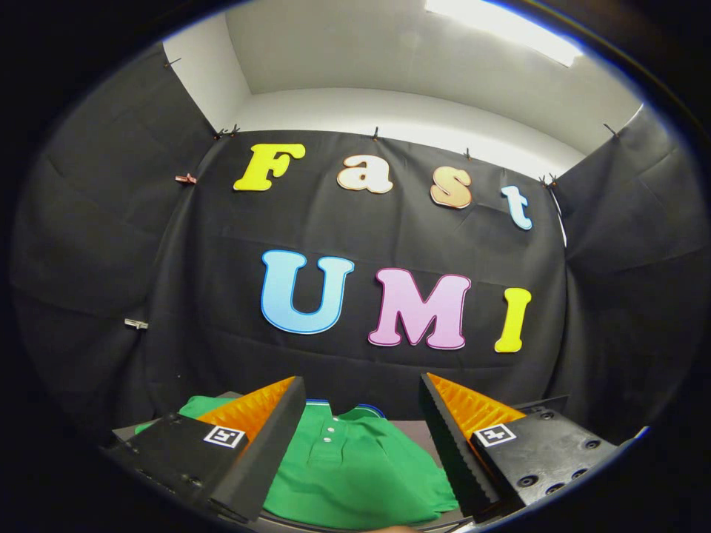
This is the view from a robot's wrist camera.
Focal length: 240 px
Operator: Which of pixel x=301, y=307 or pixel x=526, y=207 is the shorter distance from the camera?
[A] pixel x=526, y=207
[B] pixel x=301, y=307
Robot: [B] pixel x=301, y=307
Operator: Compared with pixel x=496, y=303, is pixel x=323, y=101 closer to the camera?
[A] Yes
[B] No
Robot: [B] No
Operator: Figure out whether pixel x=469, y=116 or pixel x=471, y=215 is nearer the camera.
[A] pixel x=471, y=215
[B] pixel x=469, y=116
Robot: [A] pixel x=471, y=215
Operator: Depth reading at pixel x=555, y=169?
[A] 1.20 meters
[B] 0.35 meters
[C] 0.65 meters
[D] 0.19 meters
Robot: [A] 1.20 meters
